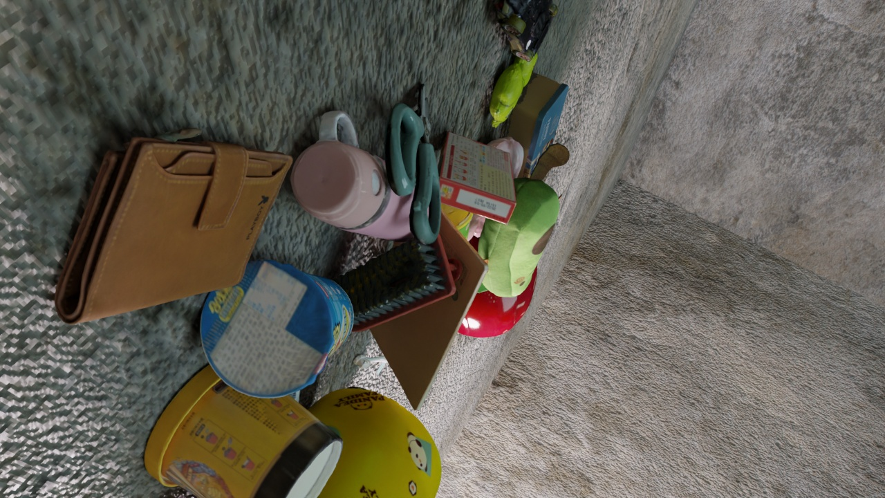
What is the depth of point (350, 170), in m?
0.51
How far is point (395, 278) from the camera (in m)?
0.59
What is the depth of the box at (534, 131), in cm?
93.4
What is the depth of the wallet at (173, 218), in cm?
36.8
